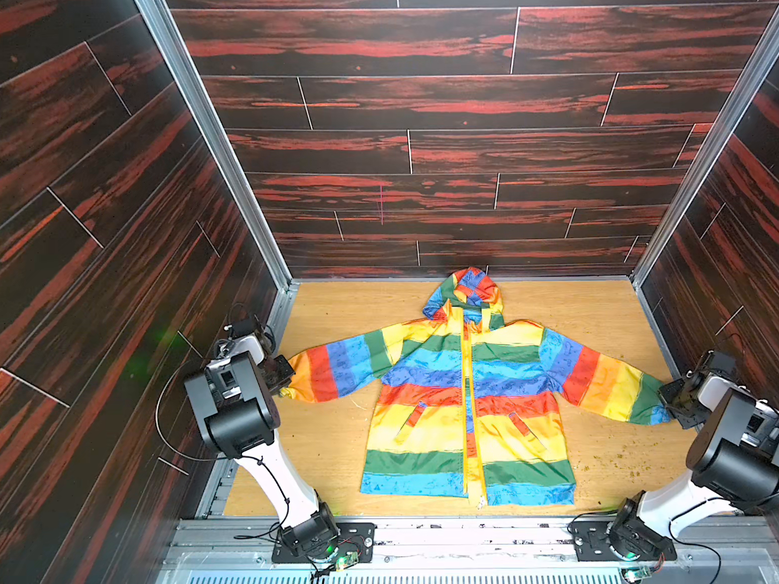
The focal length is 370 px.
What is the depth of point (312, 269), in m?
1.23
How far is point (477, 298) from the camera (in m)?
1.15
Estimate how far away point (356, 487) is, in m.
0.82
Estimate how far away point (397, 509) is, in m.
0.80
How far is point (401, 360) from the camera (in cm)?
102.0
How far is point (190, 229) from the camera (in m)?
0.81
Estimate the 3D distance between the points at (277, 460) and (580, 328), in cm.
87.1
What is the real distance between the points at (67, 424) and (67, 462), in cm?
5.7
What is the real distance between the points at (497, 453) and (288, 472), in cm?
46.7
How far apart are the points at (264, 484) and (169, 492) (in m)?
0.33
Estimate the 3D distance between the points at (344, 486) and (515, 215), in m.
0.83
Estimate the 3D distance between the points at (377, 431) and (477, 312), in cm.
44.1
